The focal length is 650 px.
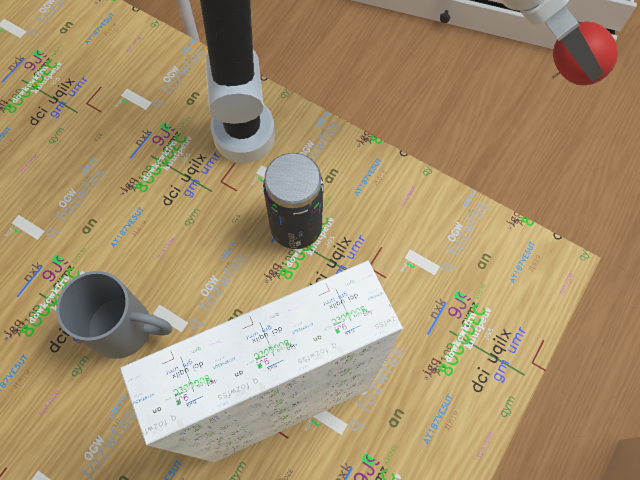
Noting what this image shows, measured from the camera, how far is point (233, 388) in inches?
16.86

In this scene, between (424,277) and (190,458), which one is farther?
(424,277)

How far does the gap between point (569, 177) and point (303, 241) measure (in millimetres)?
1039

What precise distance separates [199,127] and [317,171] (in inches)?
9.60

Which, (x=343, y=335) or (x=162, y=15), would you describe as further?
(x=162, y=15)

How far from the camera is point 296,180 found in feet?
2.199

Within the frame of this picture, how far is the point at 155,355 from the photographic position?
0.436 metres

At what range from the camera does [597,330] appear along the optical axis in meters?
1.443

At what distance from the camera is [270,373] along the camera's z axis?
43.2 cm

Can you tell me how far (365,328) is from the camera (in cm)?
44.3

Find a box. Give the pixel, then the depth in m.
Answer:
(265, 368), 0.433 m

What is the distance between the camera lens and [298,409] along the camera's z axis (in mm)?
601

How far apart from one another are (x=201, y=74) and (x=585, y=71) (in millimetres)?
481

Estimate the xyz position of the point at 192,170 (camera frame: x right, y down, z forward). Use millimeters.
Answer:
(-162, -88, 825)

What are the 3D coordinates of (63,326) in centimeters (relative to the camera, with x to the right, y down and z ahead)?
(-25.7, 8.7, 65.2)

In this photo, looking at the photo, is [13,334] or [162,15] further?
[162,15]

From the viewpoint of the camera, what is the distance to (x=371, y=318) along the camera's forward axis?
1.463 ft

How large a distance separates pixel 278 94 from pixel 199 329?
0.329 metres
